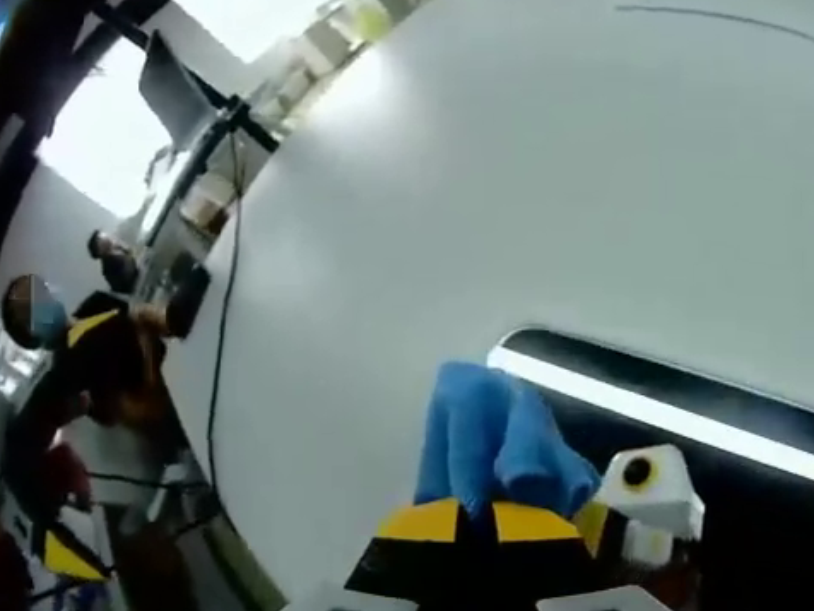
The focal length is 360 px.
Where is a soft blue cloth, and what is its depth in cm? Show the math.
Position in the image: (495, 445)
Opposite edges: (426, 433), (582, 457)
Apparent span = sqrt((582 - 426)**2 + (457 - 433)**2) = 158 px
Physical span ~ 5.4 cm
Depth = focal length * physical span / apparent span = 360 * 5.4 / 158 = 12.3 cm
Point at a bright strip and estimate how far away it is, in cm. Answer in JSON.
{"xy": [551, 377], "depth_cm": 14.1}
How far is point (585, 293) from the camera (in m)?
0.152
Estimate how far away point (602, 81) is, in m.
0.196
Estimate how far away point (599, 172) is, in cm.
17.1
